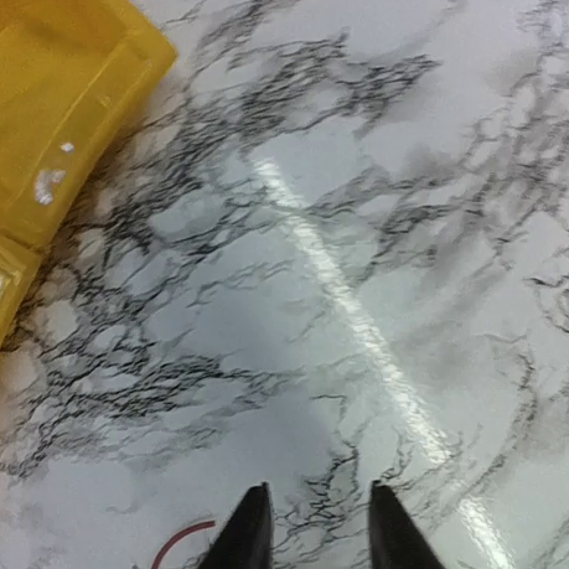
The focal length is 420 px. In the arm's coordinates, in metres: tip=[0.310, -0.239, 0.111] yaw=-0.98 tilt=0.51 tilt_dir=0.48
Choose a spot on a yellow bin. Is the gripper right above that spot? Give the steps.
Yellow bin: at (31, 71)
Spot straight below the gripper: (308, 414)
Gap right in the image ≈ -0.175 m
Gap up in the image ≈ 0.204 m
Image right, in the arm's axes = (cos(yaw), sin(yaw)) = (cos(-0.98), sin(-0.98)) = (0.557, -0.830)
Image up, in the arm's axes = (-sin(yaw), cos(yaw)) = (0.830, 0.557)
Move = gap right × image right + gap up × image up = -0.175 × (0.557, -0.830) + 0.204 × (0.830, 0.557) = (0.072, 0.259) m
Target = tip + move = (0.310, -0.239) + (0.072, 0.259) = (0.382, 0.020) m
Length of the move = √(0.072² + 0.259²) = 0.269 m
Lined up (within 0.02 m)? 0.269 ≥ 0.02, so no
